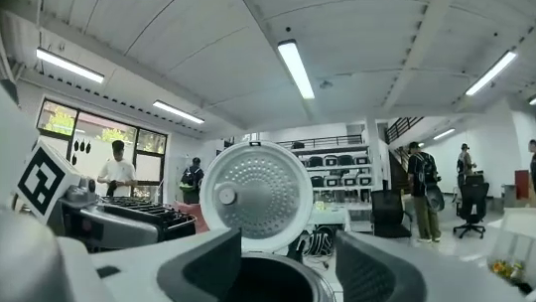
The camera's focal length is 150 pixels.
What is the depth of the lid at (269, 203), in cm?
35.0
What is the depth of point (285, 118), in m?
3.915
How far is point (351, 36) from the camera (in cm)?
148.3
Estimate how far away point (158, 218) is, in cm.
90.8
